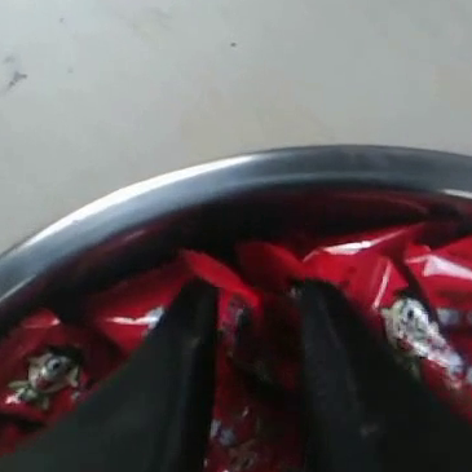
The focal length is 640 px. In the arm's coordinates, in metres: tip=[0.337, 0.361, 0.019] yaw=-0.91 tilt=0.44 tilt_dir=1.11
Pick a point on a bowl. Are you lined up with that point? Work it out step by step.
Bowl: at (320, 189)
Where the gripper would land: (266, 315)
Offset right in the image: about 0.011 m
Offset up in the image: about 0.026 m
Image right, in the arm's axes = (cos(yaw), sin(yaw)) = (cos(-0.91), sin(-0.91)) = (0.614, -0.790)
Image up, in the arm's axes = (-sin(yaw), cos(yaw)) = (0.790, 0.614)
Move = offset right * image right + offset up * image up = 0.011 * (0.614, -0.790) + 0.026 * (0.790, 0.614) = (0.027, 0.007) m
Target = tip + move = (0.337, 0.361) + (0.027, 0.007) = (0.364, 0.368) m
Length of the move = sqrt(0.027^2 + 0.007^2) = 0.028 m
Lined up (within 0.02 m)? 0.028 >= 0.02, so no
